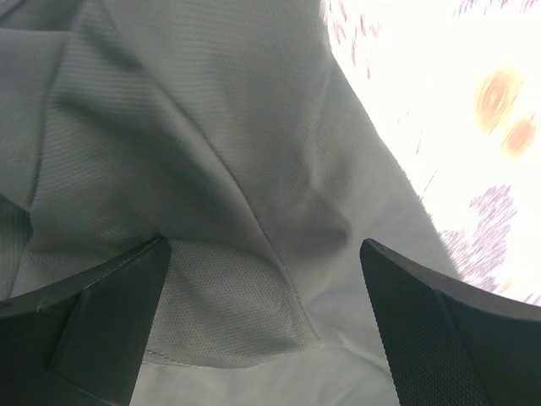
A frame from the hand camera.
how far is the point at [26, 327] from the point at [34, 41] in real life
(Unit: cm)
9.0 centimetres

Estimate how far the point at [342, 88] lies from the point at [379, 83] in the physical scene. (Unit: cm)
2.6 centimetres

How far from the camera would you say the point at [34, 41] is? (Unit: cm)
10.4 centimetres

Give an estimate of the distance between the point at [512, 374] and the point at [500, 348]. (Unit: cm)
0.4 centimetres

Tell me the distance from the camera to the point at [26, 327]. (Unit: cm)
6.3 centimetres

